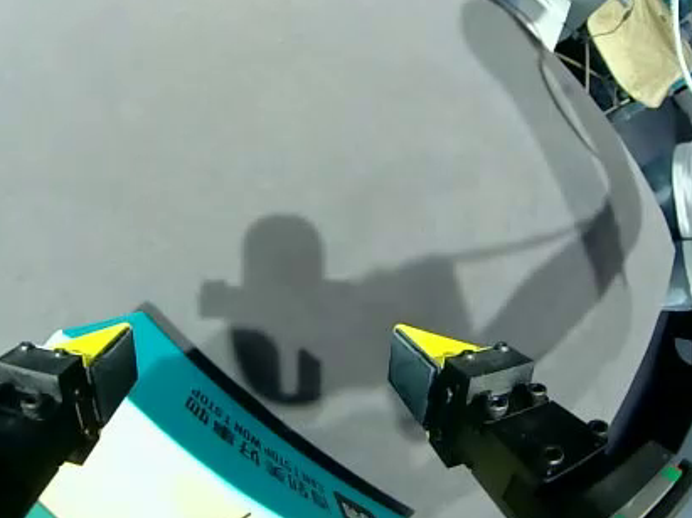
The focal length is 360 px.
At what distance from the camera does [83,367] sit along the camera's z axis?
6.6cm

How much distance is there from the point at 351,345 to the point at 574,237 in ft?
1.035

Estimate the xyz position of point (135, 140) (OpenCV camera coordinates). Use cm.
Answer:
(-19.8, -10.9, 28.2)

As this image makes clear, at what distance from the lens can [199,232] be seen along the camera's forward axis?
294 mm

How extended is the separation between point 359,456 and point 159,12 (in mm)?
525

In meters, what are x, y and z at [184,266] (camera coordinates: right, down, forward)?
(-0.140, 0.009, 0.289)

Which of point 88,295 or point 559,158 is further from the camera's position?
point 559,158

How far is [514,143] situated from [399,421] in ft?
1.076

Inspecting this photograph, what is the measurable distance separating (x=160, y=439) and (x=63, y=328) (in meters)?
0.201

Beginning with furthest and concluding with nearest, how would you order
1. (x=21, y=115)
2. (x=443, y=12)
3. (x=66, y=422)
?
(x=443, y=12), (x=21, y=115), (x=66, y=422)

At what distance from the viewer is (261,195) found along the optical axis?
30.8cm

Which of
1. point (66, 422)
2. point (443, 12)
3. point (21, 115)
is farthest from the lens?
point (443, 12)

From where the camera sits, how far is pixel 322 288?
1.040 ft

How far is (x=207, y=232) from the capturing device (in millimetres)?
295

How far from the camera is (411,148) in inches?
13.55

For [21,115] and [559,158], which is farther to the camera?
[559,158]

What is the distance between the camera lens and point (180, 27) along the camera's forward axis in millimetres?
295

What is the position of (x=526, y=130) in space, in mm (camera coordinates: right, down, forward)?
(231, -147, 383)

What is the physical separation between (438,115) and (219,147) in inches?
9.10

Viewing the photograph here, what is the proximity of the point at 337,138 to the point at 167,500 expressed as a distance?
0.359 metres

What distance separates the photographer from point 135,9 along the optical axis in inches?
11.08

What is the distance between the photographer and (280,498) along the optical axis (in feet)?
0.618

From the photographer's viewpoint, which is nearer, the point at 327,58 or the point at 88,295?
the point at 88,295
